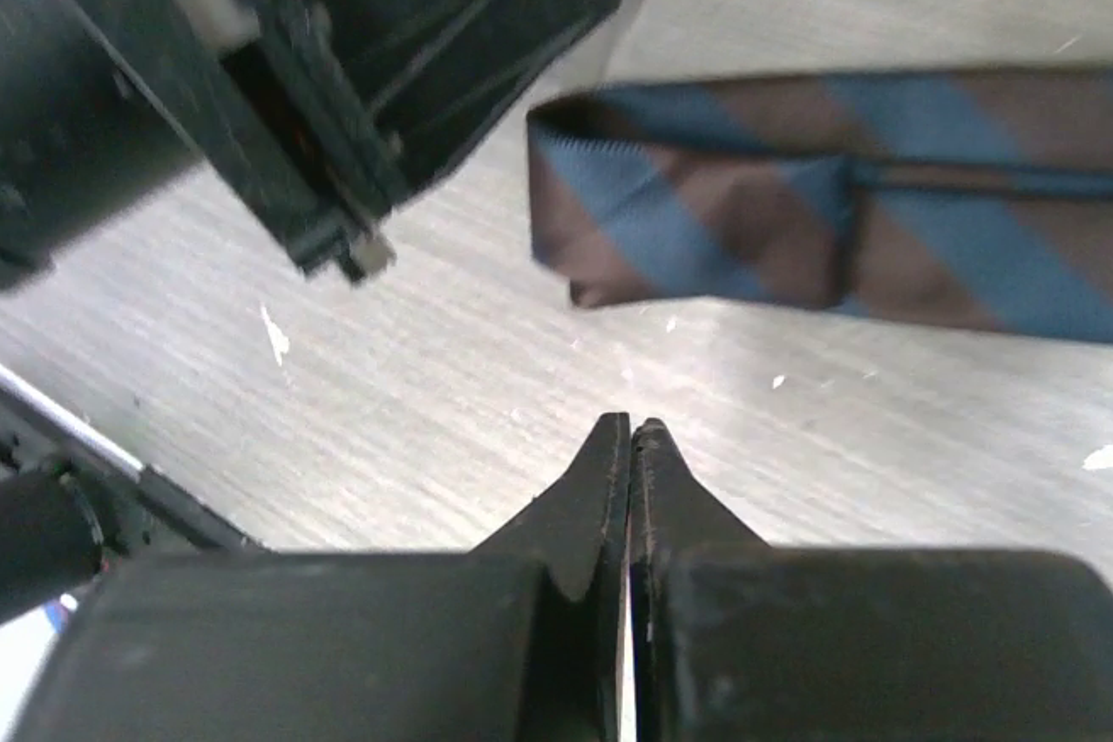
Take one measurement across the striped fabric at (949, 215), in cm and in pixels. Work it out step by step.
Physical span: about 5.8 cm
Endpoints: (949, 324), (951, 73)
Span in the image = sqrt((951 - 949)^2 + (324 - 73)^2) = 251 px
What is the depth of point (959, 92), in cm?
16.8
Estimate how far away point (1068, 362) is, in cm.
17.3
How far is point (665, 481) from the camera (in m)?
0.104
